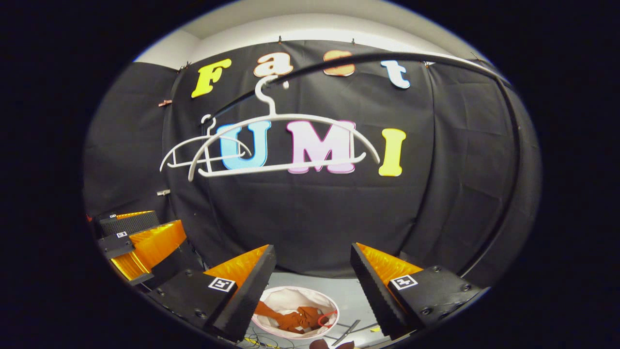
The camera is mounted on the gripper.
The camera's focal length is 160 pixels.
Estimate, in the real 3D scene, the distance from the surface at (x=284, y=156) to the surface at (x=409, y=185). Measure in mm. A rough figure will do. 761 millimetres.
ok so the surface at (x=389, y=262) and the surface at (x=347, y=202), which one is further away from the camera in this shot The surface at (x=347, y=202).
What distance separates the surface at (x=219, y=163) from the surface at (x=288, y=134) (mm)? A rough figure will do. 445 millimetres.
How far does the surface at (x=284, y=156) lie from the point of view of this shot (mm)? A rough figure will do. 771 millimetres.
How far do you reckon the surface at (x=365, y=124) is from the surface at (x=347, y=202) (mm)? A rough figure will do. 494 millimetres.
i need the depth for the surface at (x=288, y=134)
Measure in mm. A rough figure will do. 754 millimetres.
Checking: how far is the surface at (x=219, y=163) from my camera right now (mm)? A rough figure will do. 782 millimetres.
